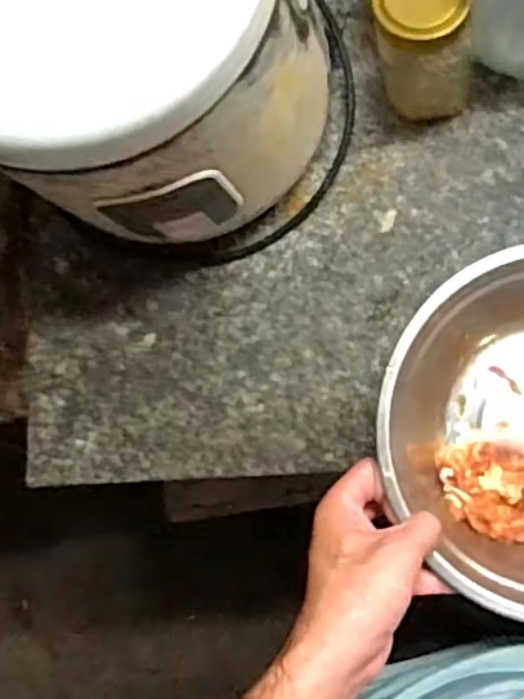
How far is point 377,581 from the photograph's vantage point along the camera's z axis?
1.307 ft

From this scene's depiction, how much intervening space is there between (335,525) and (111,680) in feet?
4.259

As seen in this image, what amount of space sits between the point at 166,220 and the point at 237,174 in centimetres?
6.6

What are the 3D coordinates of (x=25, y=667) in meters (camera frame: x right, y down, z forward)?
(-0.421, 0.590, 1.513)

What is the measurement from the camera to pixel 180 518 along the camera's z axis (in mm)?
807

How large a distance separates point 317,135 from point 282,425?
0.769 feet

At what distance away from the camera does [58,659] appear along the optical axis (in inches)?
60.02

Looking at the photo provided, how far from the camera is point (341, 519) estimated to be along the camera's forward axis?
16.95 inches

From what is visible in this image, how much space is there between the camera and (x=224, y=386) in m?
0.631

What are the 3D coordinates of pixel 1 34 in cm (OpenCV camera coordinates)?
(-13.9, -17.6, 45.5)

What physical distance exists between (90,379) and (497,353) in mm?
339

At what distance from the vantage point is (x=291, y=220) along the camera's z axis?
0.636m

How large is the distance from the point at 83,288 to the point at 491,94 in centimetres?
38.7

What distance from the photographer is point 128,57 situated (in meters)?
0.453

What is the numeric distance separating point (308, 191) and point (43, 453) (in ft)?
1.004

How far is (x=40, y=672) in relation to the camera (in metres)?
1.518

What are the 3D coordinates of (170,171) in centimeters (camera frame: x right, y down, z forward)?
(-5.3, -11.1, 49.0)

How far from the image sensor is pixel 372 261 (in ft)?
2.031
